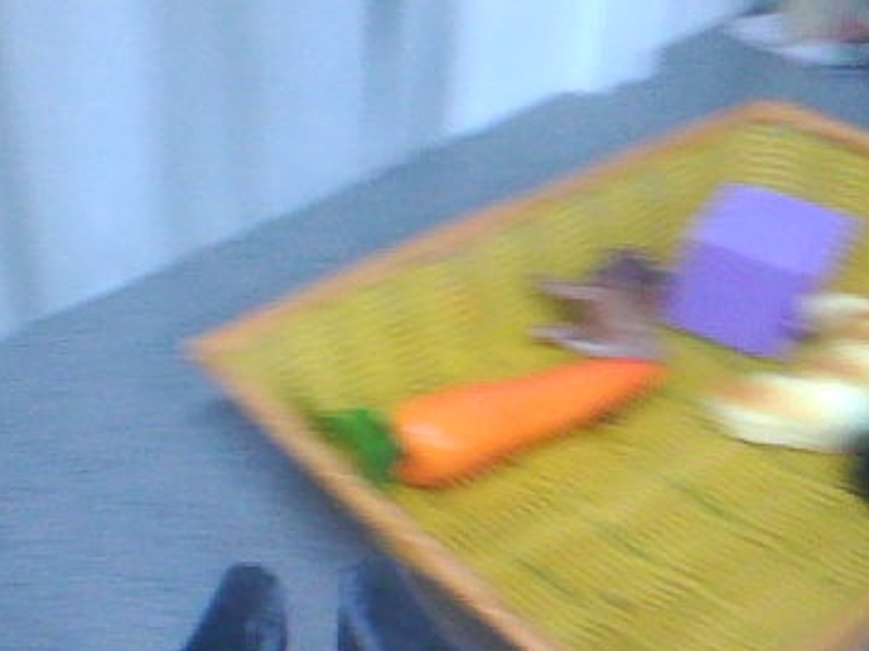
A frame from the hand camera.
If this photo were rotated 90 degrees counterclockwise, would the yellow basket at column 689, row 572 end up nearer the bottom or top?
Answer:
top
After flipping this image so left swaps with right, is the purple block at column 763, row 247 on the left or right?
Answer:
left
